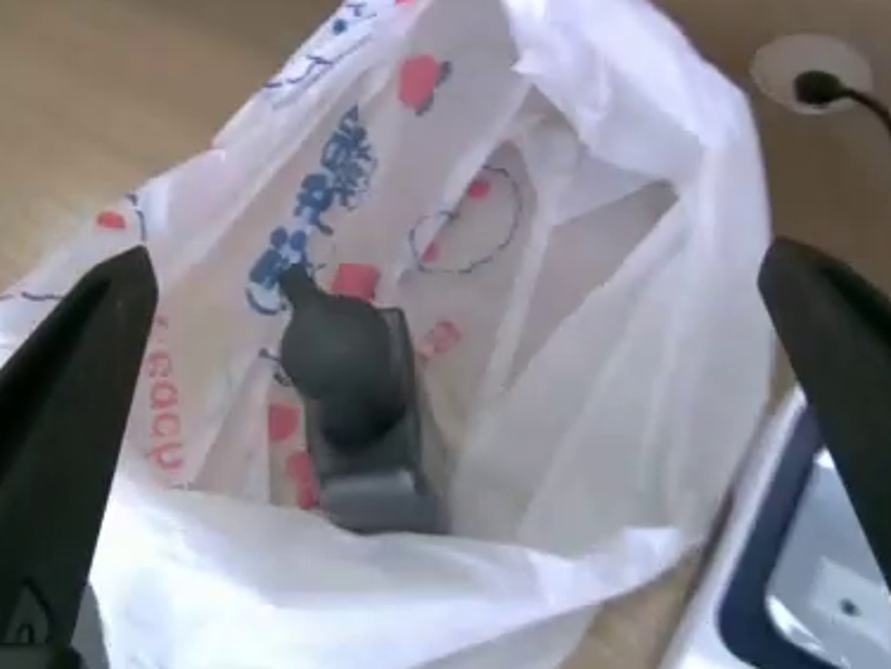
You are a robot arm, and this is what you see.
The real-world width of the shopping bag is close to 32 centimetres.
